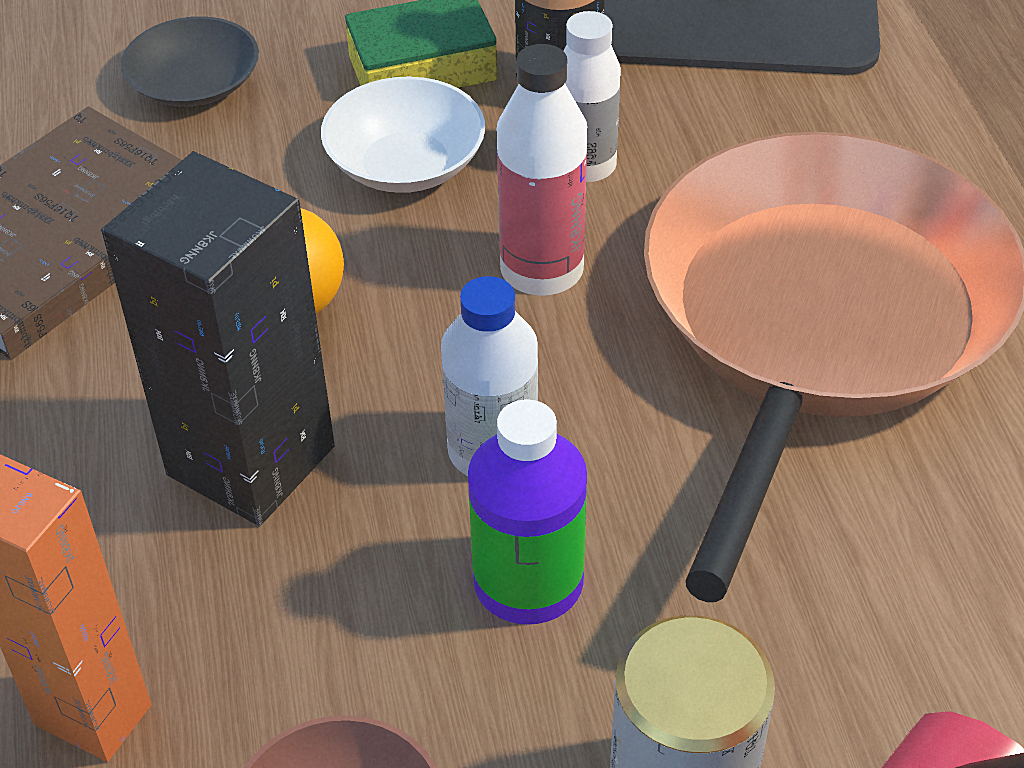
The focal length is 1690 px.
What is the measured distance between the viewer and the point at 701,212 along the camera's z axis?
1.127m

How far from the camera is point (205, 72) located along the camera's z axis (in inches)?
49.64

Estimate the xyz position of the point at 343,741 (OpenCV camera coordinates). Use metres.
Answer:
(-0.086, 0.182, 0.861)

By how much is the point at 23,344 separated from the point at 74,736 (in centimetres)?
29.9

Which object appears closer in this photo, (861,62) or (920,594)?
(920,594)

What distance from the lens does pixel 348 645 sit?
0.928 metres

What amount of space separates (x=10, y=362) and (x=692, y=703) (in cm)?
52.5

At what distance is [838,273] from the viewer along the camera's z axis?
43.71 inches

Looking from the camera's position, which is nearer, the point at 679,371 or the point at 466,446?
the point at 466,446

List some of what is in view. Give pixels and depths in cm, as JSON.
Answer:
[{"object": "bottle", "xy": [542, 177], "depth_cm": 103.0}]

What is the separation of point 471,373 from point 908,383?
0.289 meters

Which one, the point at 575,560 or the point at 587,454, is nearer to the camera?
the point at 575,560

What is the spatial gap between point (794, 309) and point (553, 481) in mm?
294

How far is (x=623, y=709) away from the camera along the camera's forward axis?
77.8 cm

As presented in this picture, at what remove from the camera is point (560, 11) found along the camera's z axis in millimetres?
1160

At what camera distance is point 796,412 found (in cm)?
98.5

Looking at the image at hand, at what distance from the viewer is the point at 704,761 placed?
0.769 meters

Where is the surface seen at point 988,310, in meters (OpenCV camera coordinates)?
(0.301, -0.046, 1.067)
